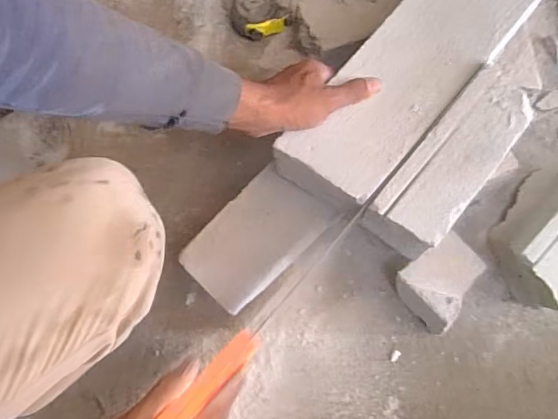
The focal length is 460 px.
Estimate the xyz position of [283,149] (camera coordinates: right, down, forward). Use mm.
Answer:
(5, -65, 494)

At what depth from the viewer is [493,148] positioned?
0.483 meters

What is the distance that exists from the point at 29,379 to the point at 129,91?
0.222 m

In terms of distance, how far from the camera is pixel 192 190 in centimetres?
65.3

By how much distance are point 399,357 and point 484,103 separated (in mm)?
333

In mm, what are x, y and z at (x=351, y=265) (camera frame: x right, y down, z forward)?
(98, 77, 625)

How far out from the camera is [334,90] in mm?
484

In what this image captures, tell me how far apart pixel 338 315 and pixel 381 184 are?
220mm

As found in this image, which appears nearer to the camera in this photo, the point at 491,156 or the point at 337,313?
the point at 491,156

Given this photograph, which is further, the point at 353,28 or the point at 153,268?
the point at 353,28

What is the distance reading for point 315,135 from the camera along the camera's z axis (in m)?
0.497

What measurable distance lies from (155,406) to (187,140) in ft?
1.230

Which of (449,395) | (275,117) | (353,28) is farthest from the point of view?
(353,28)

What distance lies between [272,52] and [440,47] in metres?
0.285

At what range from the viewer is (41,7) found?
0.294 metres

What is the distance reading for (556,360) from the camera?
605 mm

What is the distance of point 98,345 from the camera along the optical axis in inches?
13.36

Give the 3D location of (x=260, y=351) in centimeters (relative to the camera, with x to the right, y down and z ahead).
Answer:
(-2.5, 18.5, 59.9)

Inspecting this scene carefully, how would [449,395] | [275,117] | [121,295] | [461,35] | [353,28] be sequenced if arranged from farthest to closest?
[353,28] > [449,395] > [461,35] > [275,117] > [121,295]

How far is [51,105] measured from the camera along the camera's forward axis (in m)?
0.332

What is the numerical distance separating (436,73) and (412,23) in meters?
0.073

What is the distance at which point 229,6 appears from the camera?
2.392 feet

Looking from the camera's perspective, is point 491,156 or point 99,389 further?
point 99,389
